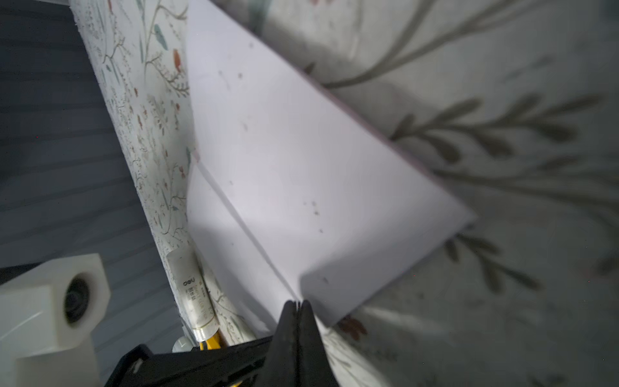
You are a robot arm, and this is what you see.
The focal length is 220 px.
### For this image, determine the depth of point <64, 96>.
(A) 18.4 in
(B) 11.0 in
A

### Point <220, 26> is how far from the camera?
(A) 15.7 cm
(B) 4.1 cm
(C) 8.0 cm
C

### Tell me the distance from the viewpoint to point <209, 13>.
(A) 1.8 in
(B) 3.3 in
B

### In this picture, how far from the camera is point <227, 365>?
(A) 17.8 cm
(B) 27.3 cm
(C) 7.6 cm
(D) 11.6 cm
D

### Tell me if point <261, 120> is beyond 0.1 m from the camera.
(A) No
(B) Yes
A

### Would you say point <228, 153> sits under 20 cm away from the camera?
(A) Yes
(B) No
A

